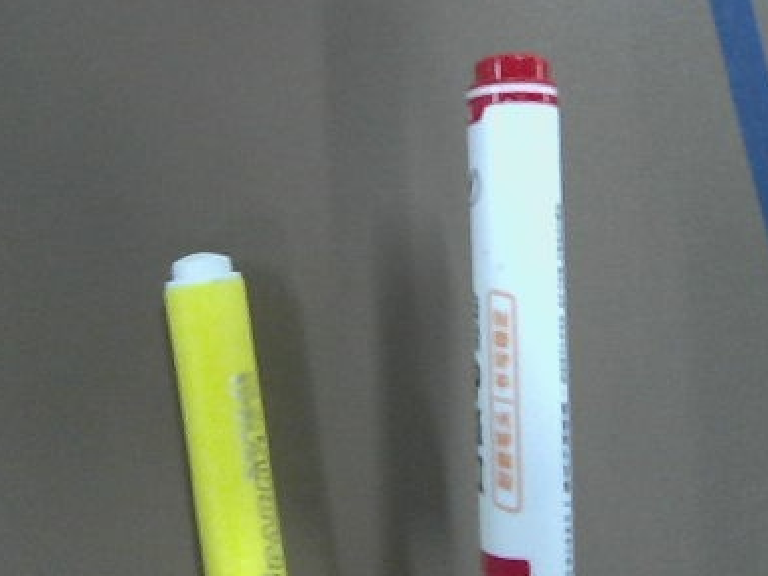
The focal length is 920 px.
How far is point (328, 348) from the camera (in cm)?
19.7
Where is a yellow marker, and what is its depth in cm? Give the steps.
Position in the image: (233, 458)
Endpoints: (189, 462), (269, 450)
Apparent size = √((269 − 189)² + (462 − 450)²) = 81 px
True size ≈ 1.6 cm
Distance from the camera = focal length × true size ÷ apparent size = 920 × 1.6 ÷ 81 = 18.2 cm
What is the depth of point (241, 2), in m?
0.205
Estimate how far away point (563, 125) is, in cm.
20.7
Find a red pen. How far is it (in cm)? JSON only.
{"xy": [512, 360], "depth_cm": 13.4}
